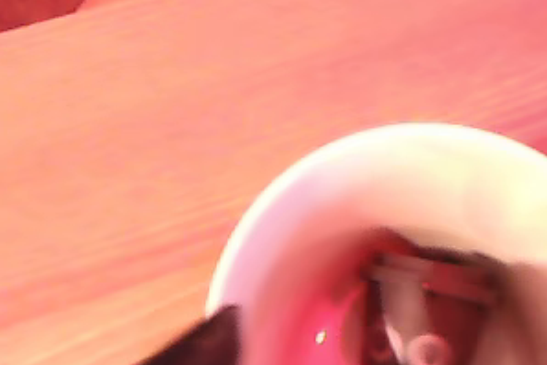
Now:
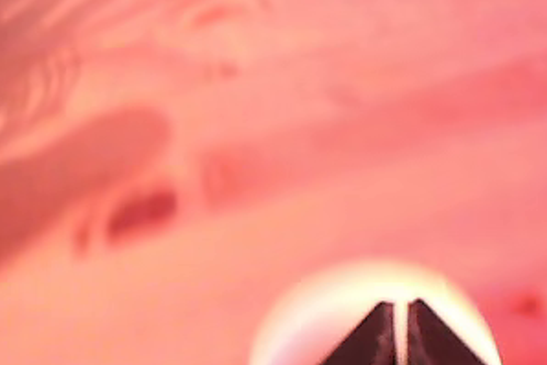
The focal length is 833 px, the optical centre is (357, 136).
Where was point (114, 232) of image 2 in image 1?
out of view
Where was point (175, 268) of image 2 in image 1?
[91, 72]
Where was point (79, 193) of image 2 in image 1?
out of view
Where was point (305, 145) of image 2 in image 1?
out of view
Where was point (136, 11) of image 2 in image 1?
out of view
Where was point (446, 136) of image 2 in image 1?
out of view
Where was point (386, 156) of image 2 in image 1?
out of view
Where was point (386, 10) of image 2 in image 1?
out of view
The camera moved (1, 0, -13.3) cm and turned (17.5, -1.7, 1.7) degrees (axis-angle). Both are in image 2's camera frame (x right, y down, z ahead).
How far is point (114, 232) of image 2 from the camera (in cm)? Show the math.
Same point in image 1: out of view, so can't triangulate
Estimated depth ≈ 40.3 cm
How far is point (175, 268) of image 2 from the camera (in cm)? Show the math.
Same point in image 1: (91, 72)
Lens distortion: small
Without the rotation = (91, 72) rotated by (-17.5, 1.7, -1.7) degrees = (114, 337)
Disparity in y = 337 − 268 = 69 px
Pixels from centre = 337 − 136 = 201 px
Depth = (focal length × move down − pixels from centre × move ahead) / disparity = (833 × 0 − 201 × (-13.3)) / 69 = (0 − (-2673.3)) / 69 = 2673.3 / 69 = 38.7 cm
